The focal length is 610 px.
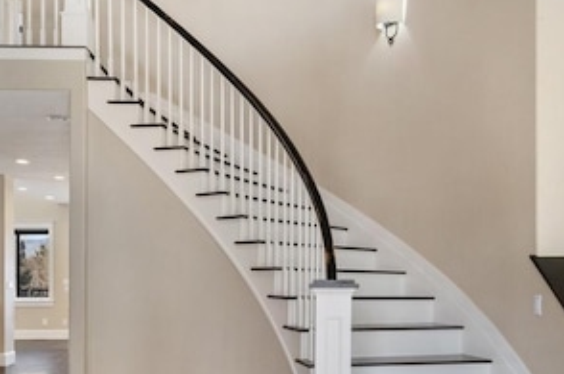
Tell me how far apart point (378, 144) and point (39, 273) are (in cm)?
912

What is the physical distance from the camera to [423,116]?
4680 mm

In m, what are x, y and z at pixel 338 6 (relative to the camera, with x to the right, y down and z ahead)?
(0.52, -1.57, 5.66)

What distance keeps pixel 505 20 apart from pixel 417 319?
2044 mm

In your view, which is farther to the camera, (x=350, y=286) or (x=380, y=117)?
(x=380, y=117)

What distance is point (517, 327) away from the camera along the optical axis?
3.43 m

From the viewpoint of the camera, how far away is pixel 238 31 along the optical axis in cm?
622

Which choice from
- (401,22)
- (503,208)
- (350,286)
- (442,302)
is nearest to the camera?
(350,286)

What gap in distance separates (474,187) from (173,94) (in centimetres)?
332

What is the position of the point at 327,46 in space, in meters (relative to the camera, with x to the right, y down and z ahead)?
(0.43, -1.24, 5.73)

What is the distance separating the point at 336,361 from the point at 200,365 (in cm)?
230

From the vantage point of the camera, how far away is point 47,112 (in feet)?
18.3

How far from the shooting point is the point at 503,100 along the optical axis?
12.0 feet

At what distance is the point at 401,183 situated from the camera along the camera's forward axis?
4.89m

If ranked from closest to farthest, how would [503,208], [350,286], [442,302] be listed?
[350,286], [503,208], [442,302]

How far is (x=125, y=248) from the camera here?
5084 mm

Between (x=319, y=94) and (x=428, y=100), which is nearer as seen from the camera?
(x=428, y=100)

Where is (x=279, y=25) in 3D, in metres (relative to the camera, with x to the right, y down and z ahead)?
(0.00, -1.49, 6.08)

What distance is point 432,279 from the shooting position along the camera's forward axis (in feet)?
14.6

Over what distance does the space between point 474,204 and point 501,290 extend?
63 centimetres

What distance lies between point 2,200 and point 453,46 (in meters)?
6.62

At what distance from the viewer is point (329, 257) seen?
3098 mm

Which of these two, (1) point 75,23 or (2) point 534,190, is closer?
(2) point 534,190
